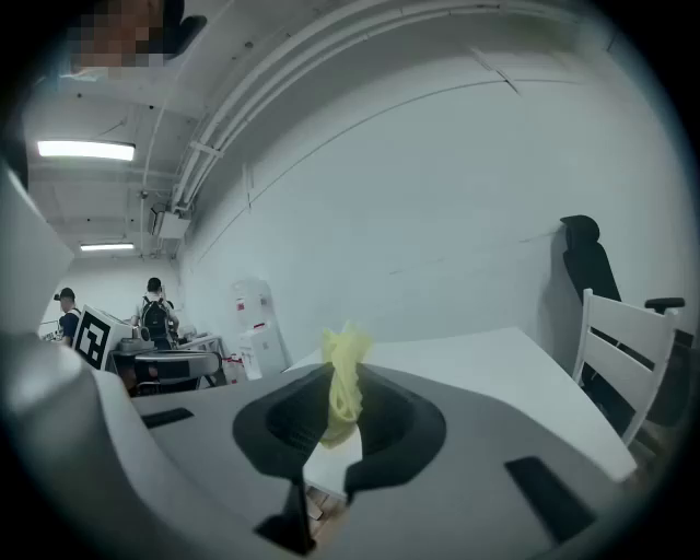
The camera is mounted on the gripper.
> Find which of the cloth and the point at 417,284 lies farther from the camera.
point at 417,284
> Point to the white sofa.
No white sofa in view.
